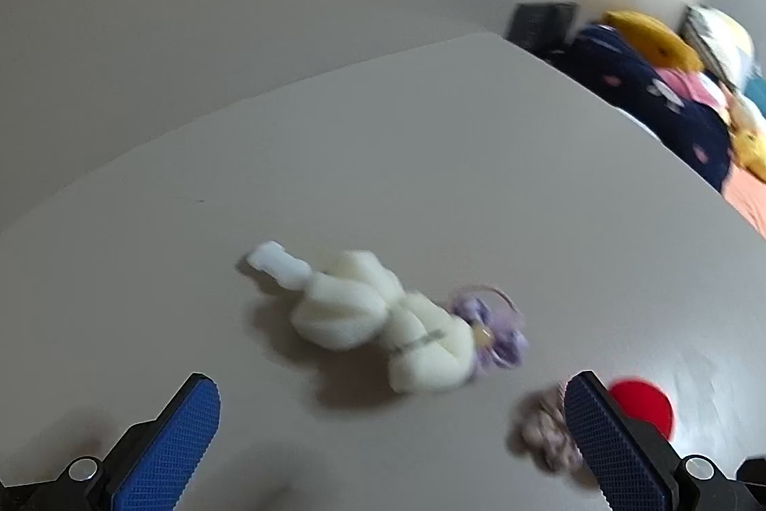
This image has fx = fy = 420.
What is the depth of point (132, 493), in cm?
6.0
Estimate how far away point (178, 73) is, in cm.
22.2
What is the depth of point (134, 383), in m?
0.15
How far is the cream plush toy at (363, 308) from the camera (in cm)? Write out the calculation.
Physical size ≈ 3.9 cm
Opposite edges: (340, 350), (387, 269)
Size in pixels = √((387 − 340)² + (350 − 269)²) = 94 px
Depth = focal length × physical size ÷ size in pixels = 420 × 3.9 ÷ 94 = 17.4 cm
